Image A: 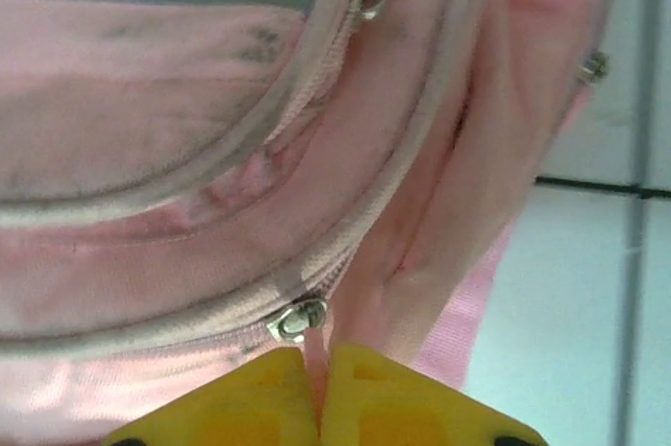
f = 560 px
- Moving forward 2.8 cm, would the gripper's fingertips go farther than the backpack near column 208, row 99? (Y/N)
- N
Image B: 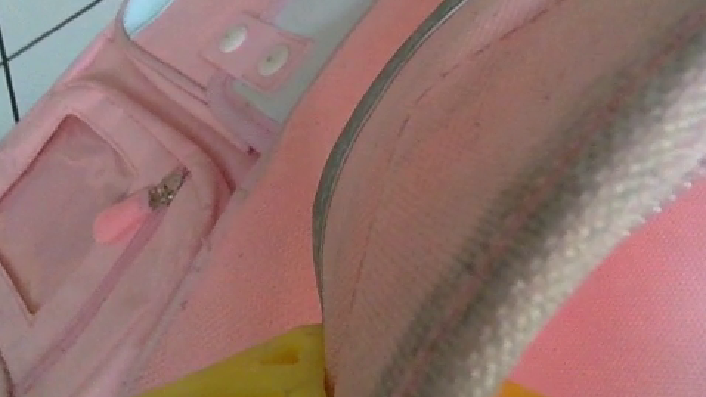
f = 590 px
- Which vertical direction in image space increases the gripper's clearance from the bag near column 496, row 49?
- down
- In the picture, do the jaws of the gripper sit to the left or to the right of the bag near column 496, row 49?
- left
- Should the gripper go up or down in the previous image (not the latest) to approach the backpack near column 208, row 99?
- up
